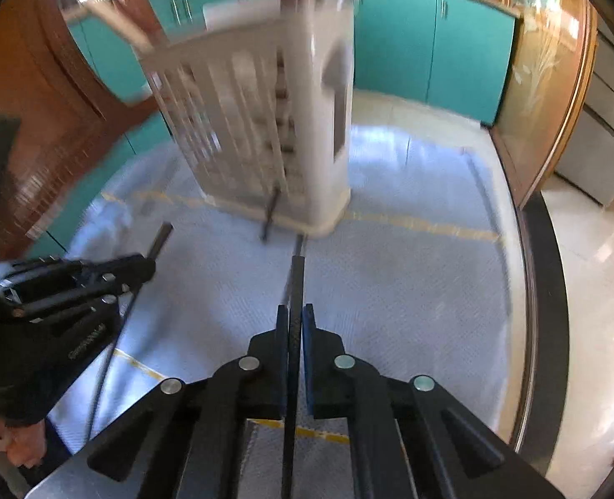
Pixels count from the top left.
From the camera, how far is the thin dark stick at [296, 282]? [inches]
6

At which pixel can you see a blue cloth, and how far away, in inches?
[404, 278], 7 in

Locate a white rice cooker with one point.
white rice cooker not visible

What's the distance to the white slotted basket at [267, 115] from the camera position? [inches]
5

